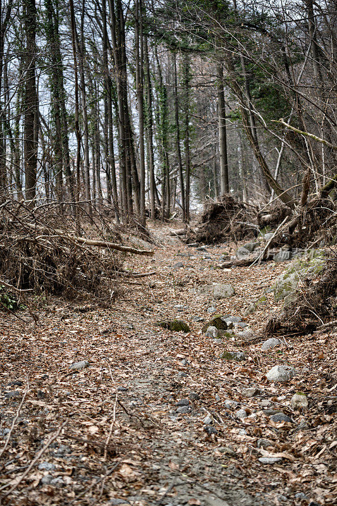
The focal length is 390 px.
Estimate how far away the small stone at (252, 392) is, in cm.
370.1
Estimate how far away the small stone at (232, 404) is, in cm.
350.4
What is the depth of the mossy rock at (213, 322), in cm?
574.6
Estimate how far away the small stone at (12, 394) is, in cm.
318.4
